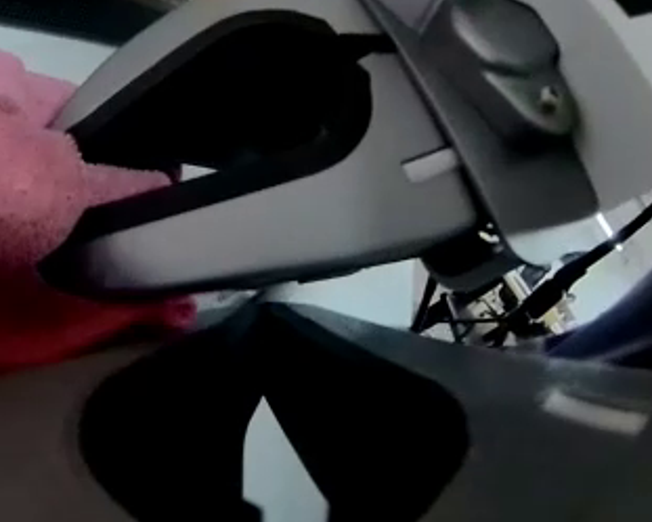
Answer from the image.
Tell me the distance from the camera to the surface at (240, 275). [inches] 3.1
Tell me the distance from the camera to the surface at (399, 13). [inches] 3.2
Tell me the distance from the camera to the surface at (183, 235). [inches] 3.0
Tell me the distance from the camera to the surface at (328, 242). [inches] 3.2
